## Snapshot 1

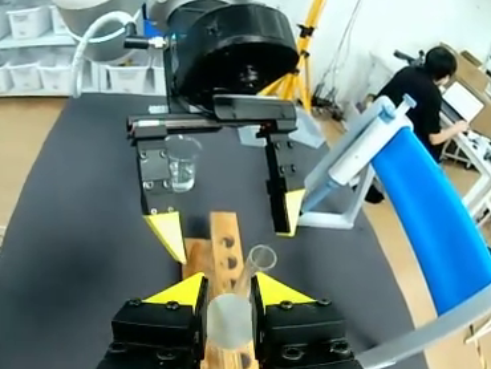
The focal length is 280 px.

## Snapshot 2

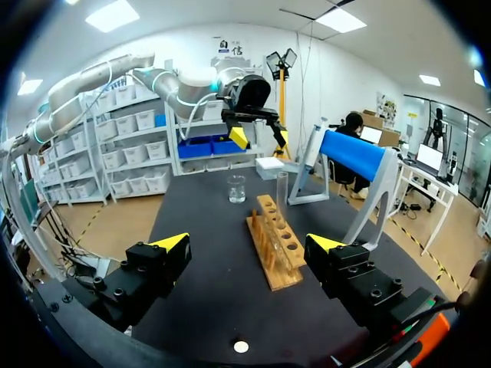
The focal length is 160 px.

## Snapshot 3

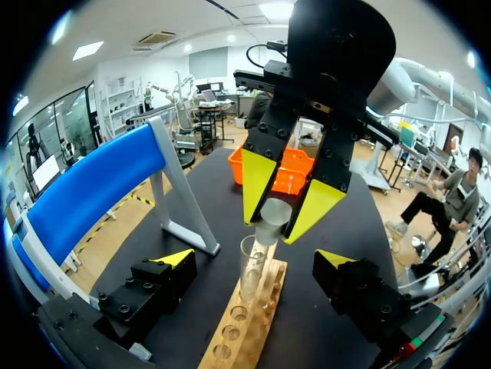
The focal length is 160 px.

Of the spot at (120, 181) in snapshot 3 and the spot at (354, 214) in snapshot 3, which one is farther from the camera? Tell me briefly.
Probably the spot at (354, 214) in snapshot 3.
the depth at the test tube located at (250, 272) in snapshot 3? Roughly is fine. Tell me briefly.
13cm, roughly.
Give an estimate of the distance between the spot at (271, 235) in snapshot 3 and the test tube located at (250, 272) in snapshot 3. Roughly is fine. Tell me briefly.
It comes to 6cm.
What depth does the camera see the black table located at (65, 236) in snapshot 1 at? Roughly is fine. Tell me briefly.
Approximately 37cm.
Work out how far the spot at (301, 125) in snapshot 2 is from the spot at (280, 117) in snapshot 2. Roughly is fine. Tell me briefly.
Best guess: 88cm.
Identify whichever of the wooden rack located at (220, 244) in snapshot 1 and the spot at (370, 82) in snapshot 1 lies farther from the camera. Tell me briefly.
The spot at (370, 82) in snapshot 1, I'd say.
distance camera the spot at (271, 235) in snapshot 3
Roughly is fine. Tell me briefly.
Looks like 9cm.
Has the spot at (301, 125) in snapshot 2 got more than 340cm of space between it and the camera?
No
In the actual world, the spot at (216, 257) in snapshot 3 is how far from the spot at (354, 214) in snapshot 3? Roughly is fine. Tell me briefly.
It's about 40cm.
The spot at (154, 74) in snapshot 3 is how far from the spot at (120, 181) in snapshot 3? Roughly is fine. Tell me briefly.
Straight line: 559cm.
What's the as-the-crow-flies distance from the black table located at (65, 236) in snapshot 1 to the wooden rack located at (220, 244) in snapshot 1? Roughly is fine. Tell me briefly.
About 25cm apart.
